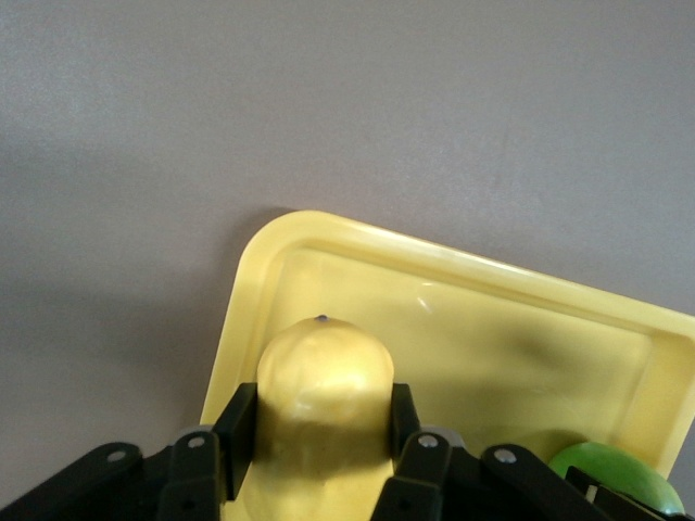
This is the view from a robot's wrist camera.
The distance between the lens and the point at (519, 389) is 29.1 centimeters.
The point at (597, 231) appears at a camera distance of 28.1 centimeters.
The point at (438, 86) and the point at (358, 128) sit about 5.3 centimeters from each other.
